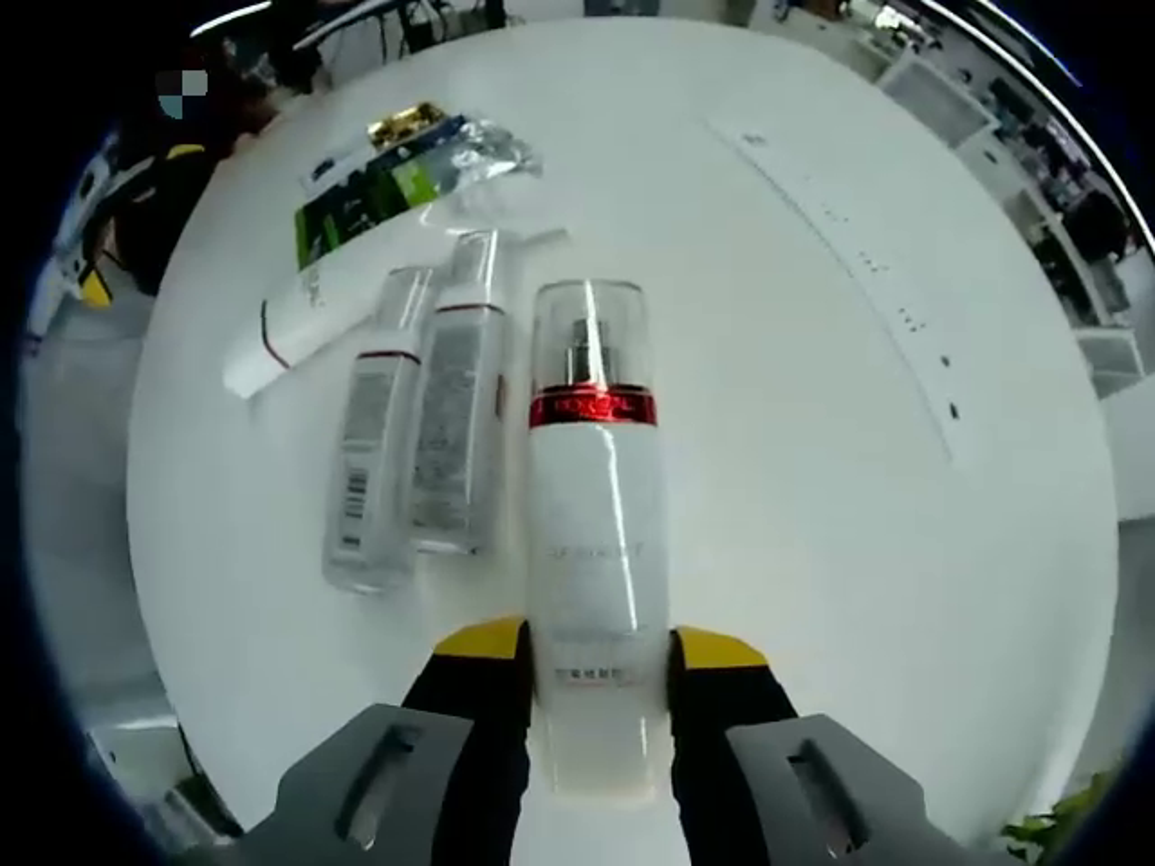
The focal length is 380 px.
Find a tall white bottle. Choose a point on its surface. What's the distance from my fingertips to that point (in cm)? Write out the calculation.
Where the fingertips would meet: pixel (633, 605), depth ≈ 12.8 cm
Tall white bottle: pixel (591, 542), depth ≈ 9.4 cm
Forward = object depth − fingertip depth = 9.4 − 12.8 = -3.4 cm
Right of the fingertips ≈ -1.4 cm
Down from the fingertips ≈ -3.2 cm
Straight-line distance = √(forward² + right² + down²) = √((-3.4)² + (-1.4)² + (-3.2)²) = 4.9 cm
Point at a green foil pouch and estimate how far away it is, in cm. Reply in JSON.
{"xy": [370, 192], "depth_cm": 16.9}
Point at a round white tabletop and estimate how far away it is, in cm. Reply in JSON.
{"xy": [868, 451], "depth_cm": 14.4}
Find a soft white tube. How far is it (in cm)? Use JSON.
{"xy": [305, 323], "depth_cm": 12.5}
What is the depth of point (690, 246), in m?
0.165
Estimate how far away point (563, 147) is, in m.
0.183
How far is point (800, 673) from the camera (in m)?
0.122
